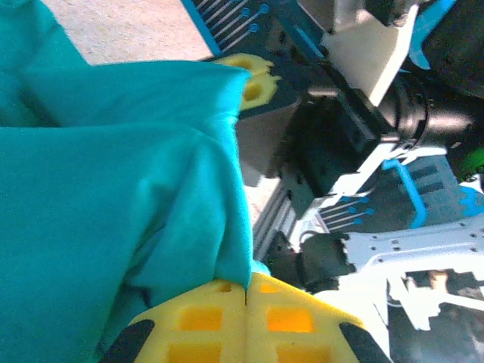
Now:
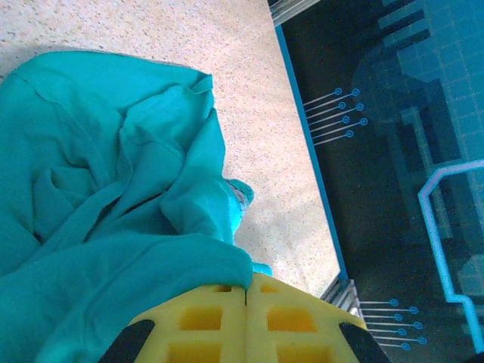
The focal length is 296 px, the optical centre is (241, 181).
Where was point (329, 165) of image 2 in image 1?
hidden
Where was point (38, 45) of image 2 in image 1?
out of view
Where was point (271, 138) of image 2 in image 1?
[162, 53]
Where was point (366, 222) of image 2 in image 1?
hidden
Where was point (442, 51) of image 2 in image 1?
out of view
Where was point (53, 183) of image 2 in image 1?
out of view
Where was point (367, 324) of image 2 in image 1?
[322, 214]
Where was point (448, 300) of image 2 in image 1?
[384, 168]
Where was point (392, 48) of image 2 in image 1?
out of view
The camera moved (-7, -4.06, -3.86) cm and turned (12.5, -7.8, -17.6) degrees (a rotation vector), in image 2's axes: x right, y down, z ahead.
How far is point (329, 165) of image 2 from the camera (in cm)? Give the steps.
Same point in image 1: hidden, so can't triangulate
Depth by eye ≈ 76.2 cm
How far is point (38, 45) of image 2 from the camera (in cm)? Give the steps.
Same point in image 1: out of view, so can't triangulate
Depth by eye ≈ 26.7 cm
